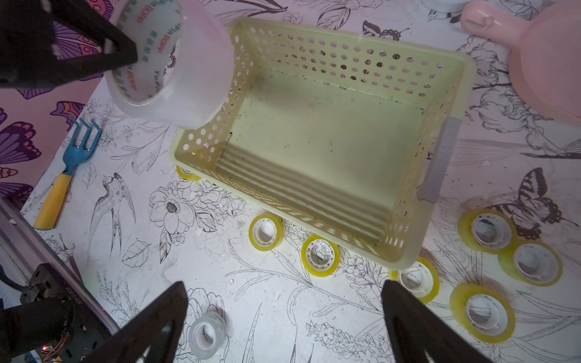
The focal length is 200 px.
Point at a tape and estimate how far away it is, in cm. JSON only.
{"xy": [483, 312], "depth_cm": 22.5}
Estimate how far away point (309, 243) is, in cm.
26.2
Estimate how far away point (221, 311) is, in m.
0.29
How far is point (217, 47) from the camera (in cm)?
16.7
